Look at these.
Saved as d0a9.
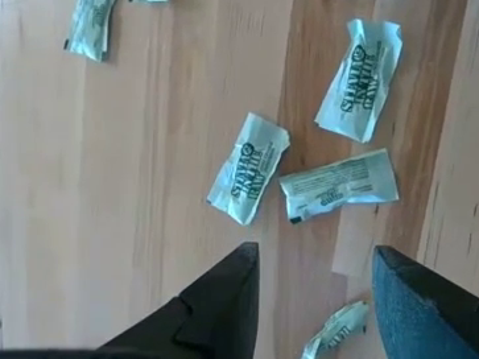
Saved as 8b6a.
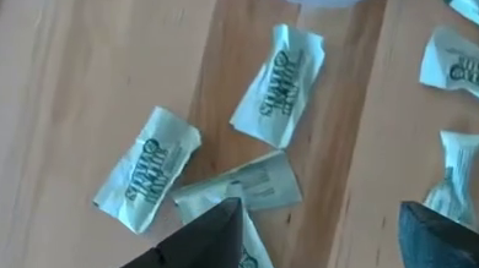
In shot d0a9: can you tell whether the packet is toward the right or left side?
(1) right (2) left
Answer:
(1) right
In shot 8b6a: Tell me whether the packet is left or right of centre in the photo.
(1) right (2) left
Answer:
(2) left
